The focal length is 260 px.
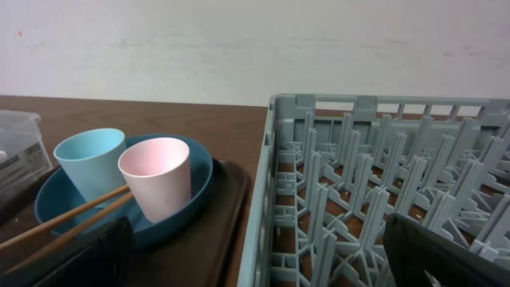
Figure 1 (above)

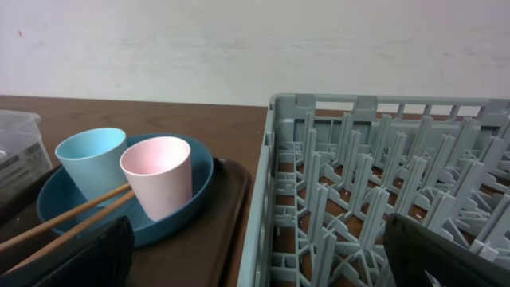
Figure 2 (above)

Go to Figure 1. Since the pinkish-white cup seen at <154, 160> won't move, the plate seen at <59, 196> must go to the right in the image to meet it.
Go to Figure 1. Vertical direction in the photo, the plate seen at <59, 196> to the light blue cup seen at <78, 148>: up.
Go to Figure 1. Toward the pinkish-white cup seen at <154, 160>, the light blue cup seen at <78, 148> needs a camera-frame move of 0.097 metres right, 0.014 metres down and 0.005 metres back.
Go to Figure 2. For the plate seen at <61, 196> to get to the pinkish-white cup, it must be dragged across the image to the right.
